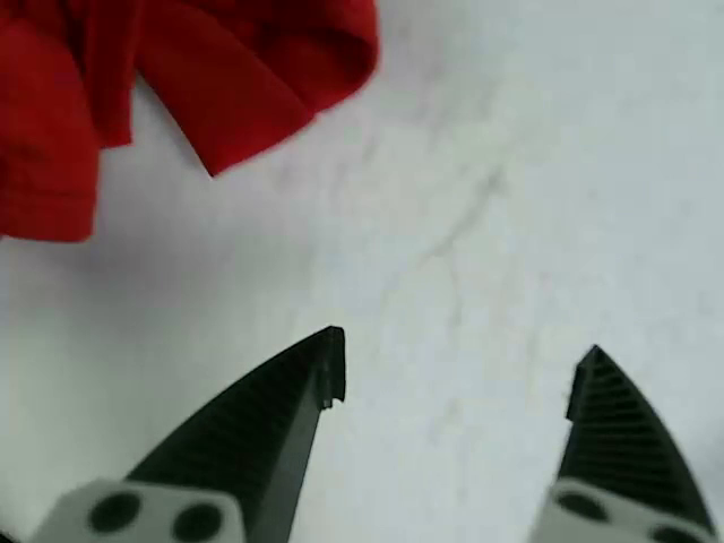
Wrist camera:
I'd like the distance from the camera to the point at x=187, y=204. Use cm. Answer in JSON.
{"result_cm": 19.8}
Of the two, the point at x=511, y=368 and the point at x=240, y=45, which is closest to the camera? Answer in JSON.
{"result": "point at x=240, y=45"}
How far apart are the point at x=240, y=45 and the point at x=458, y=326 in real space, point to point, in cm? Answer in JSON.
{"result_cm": 13.6}
